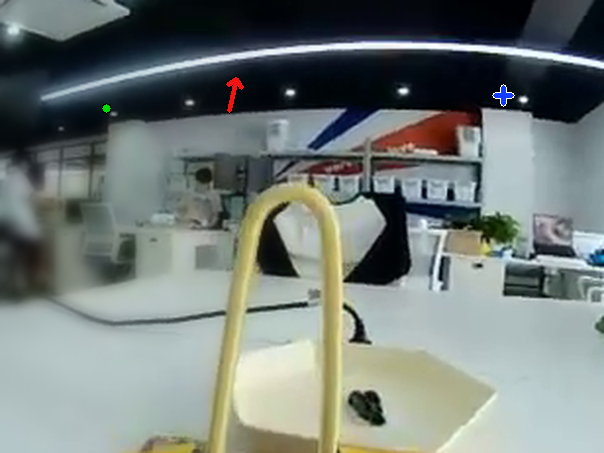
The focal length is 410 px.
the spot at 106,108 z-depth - 18 feet
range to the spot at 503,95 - 15 feet
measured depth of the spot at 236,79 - 17 feet
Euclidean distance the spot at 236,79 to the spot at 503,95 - 11 feet
